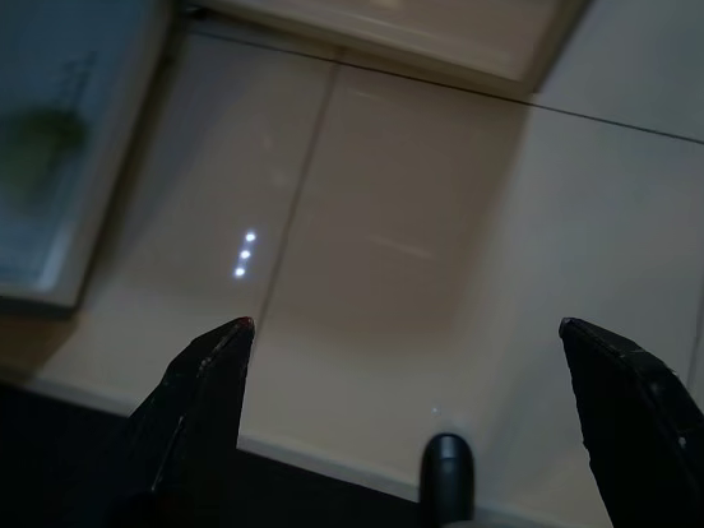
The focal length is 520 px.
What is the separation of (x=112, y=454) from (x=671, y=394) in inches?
3.16

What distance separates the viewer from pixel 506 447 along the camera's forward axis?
0.640m

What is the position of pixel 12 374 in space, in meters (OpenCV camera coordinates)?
(-0.461, 0.150, 0.720)

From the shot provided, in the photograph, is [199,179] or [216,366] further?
[199,179]

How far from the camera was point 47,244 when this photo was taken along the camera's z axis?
0.632m

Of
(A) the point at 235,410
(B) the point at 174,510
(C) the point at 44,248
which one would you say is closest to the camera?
(B) the point at 174,510

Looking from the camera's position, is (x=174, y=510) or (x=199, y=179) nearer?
(x=174, y=510)

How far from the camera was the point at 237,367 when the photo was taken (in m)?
0.099

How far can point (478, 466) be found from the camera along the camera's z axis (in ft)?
2.101

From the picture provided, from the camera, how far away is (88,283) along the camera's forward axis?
28.28 inches

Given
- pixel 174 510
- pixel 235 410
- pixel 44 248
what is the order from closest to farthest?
pixel 174 510
pixel 235 410
pixel 44 248

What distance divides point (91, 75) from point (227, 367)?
0.670m

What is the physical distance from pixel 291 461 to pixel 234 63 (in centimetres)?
57.6

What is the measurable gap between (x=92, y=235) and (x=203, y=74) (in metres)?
0.290

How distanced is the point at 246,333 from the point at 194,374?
0.022m

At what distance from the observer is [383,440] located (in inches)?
25.75

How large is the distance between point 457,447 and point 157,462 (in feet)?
2.012

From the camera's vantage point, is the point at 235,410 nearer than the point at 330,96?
Yes

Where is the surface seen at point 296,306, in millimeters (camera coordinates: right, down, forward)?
(-74, 58, 702)

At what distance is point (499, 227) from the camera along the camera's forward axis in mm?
699

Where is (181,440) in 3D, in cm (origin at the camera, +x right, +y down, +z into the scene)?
(-2.3, 2.4, 7.2)

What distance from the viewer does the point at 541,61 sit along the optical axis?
0.596m

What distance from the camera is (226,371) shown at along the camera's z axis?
9.2 centimetres
